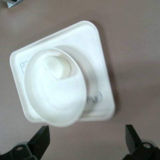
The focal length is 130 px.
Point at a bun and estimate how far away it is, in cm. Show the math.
Pixel: (57, 66)
Endpoints: (48, 56), (67, 76)
Size in pixels = sqrt((67 - 48)^2 + (76 - 56)^2) = 28 px
Actual size: about 6.5 cm
Distance from the camera = focal length * actual size / size in pixels = 130 * 6.5 / 28 = 30.2 cm
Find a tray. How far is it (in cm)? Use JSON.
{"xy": [92, 43], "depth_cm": 28.7}
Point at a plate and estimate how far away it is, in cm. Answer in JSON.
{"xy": [55, 100], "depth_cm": 36.1}
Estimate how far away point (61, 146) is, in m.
0.385
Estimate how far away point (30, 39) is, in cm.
37.2
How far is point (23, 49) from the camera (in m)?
0.381
